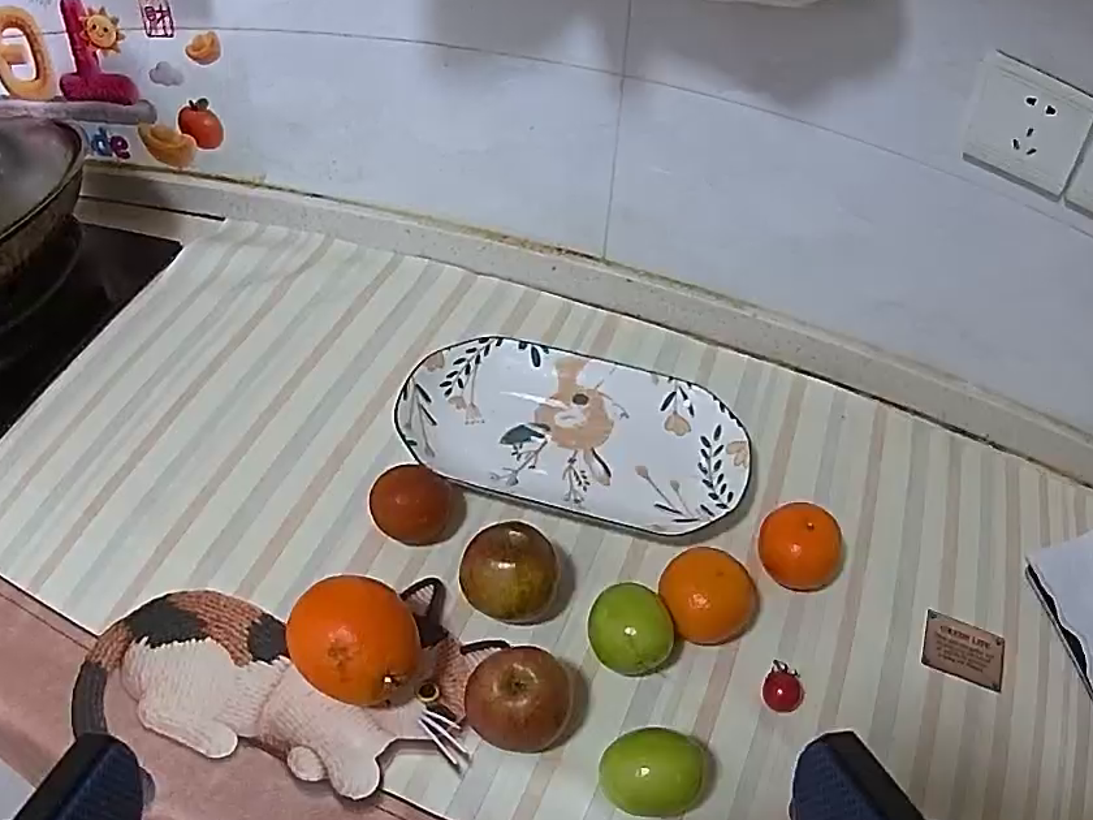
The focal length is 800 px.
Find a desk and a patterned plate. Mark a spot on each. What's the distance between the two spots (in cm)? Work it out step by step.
Desk: at (221, 404), depth ≈ 66.5 cm
Patterned plate: at (573, 437), depth ≈ 62.6 cm
Offset in the image plane ≈ 29.7 cm
Depth offset = 66.5 - 62.6 = 3.9 cm
Distance = sqrt(offset in the image plane^2 + depth offset^2) = sqrt(29.7^2 + 3.9^2) = 30.0 cm
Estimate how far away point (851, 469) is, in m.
0.614
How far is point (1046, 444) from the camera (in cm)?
60.0
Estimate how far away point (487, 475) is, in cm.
60.4
